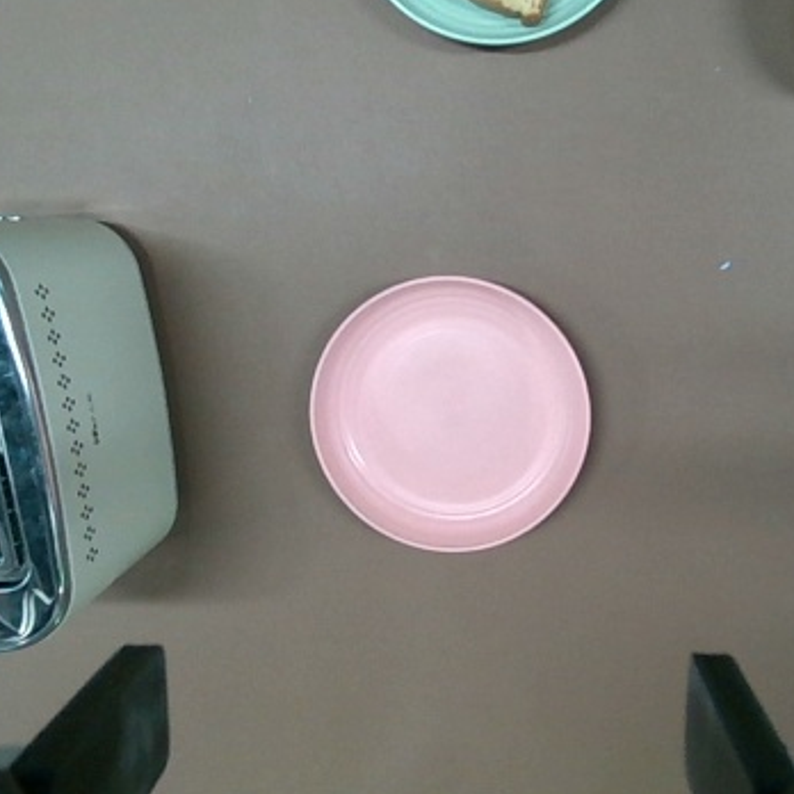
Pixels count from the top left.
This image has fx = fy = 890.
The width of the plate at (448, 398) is 200 mm.
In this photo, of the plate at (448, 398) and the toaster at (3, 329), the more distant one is the plate.
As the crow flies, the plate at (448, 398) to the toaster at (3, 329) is 291 mm.
